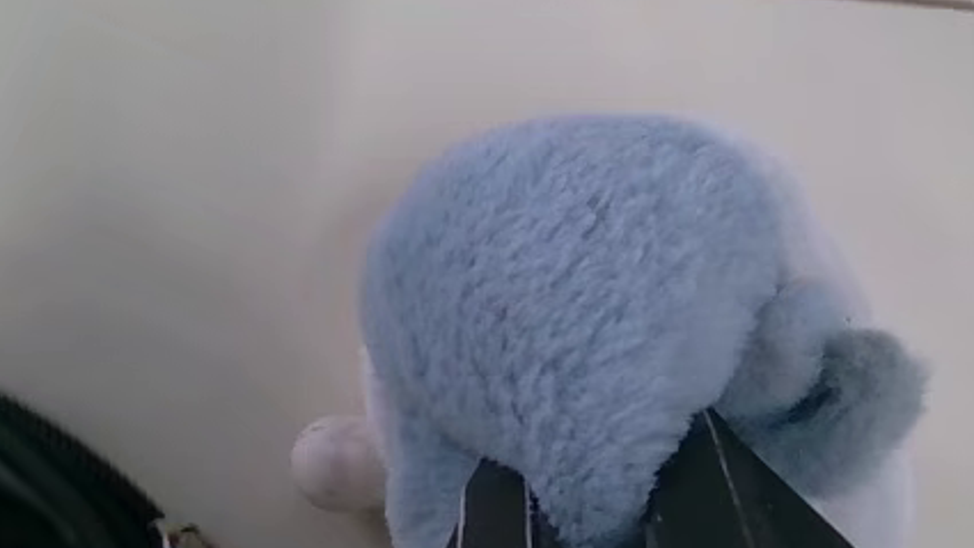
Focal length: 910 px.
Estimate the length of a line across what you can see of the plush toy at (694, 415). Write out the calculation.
Actual span: about 6.6 cm
Opposite edges: (365, 275), (909, 507)
Span in the image = sqrt((909 - 365)^2 + (507 - 275)^2) = 591 px
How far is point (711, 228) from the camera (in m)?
0.08
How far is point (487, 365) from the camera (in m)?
0.08
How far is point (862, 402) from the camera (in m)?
0.09
